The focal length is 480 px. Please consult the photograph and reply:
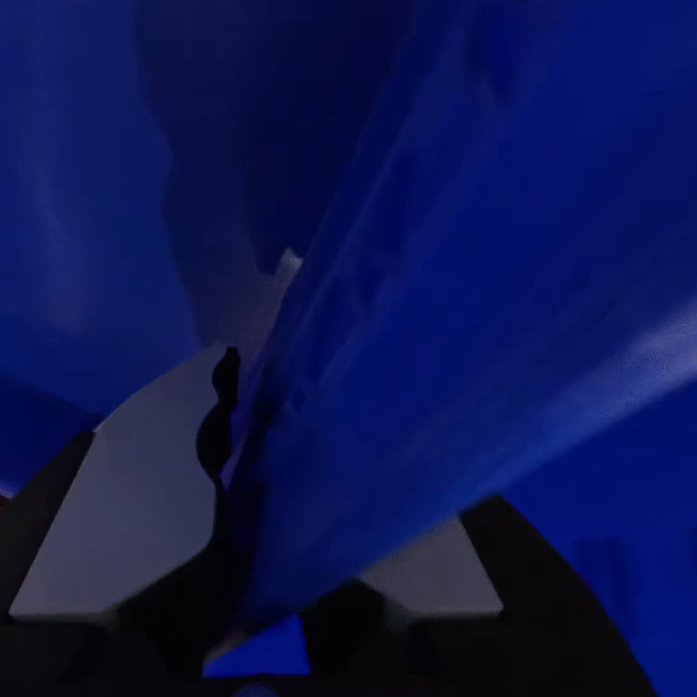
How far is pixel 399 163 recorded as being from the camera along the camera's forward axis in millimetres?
81

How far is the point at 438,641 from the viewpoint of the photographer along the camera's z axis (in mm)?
62

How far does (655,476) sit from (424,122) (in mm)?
104

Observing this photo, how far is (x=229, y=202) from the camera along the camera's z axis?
0.434ft

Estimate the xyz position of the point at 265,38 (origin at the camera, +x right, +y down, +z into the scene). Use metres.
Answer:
(-0.020, -0.067, 0.107)

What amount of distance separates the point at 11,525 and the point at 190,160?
0.324ft

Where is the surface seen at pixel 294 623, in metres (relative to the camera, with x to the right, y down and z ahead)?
(-0.016, 0.074, 0.123)

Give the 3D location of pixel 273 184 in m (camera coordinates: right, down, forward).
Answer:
(-0.022, -0.043, 0.127)

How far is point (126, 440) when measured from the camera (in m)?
0.087

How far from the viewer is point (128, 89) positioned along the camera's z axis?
0.115 m

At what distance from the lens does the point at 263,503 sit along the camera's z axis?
3.36 inches

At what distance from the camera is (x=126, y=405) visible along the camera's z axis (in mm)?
97

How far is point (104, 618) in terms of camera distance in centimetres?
5.6

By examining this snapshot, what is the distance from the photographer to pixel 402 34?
104 millimetres

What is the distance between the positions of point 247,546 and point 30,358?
0.162 metres

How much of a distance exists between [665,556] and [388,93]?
114mm
